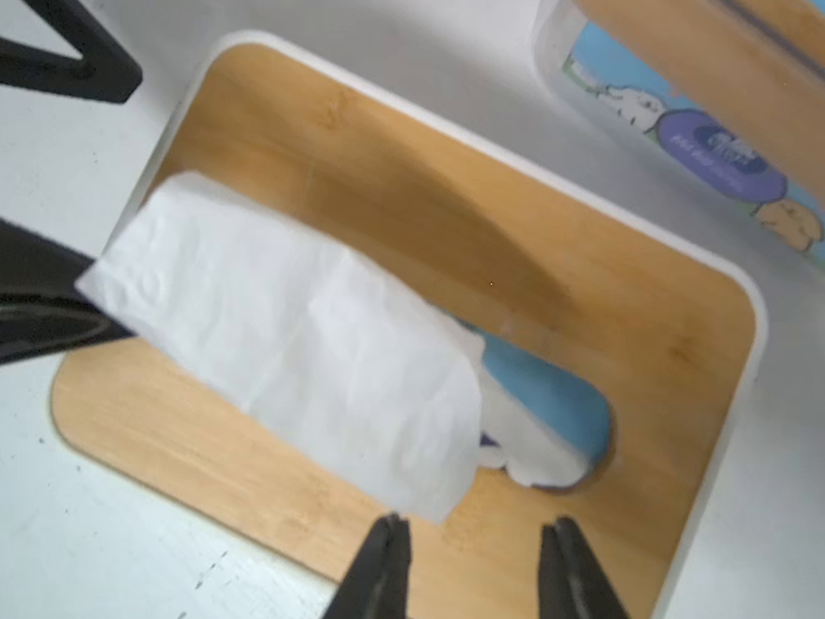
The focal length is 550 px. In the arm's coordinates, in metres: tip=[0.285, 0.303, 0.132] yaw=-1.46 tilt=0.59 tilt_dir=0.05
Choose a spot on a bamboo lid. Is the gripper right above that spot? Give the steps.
Bamboo lid: pixel (652, 342)
Going straight down, the gripper lands at: (464, 519)
Offset right in the picture: about 0.054 m
Offset up in the picture: about 0.029 m
Picture right, in the arm's axes = (cos(yaw), sin(yaw)) = (cos(-1.46), sin(-1.46)) = (0.111, -0.994)
Picture up, in the arm's axes = (-sin(yaw), cos(yaw)) = (0.994, 0.111)
Move = offset right * picture right + offset up * picture up = 0.054 * (0.111, -0.994) + 0.029 * (0.994, 0.111) = (0.035, -0.050) m
Goal = tip + move = (0.285, 0.303) + (0.035, -0.050) = (0.320, 0.253) m
Distance to move = sqrt(0.035^2 + (-0.050)^2) = 0.061 m
Lined up (within 0.02 m)? 0.061 >= 0.02, so no
